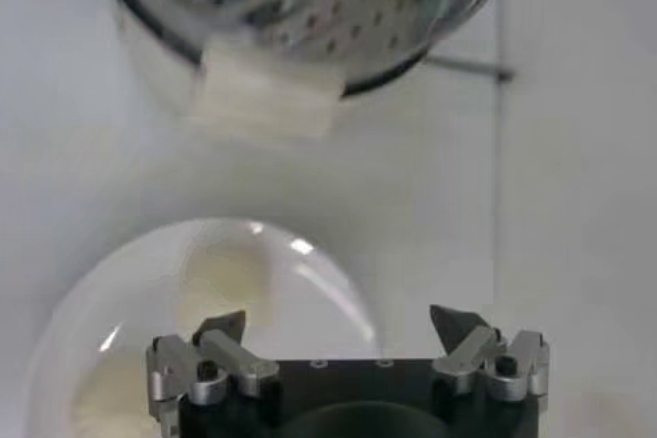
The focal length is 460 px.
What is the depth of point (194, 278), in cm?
42.0
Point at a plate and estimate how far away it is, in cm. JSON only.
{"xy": [138, 300], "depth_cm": 40.4}
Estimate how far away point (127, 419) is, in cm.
38.7
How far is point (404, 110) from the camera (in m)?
0.514
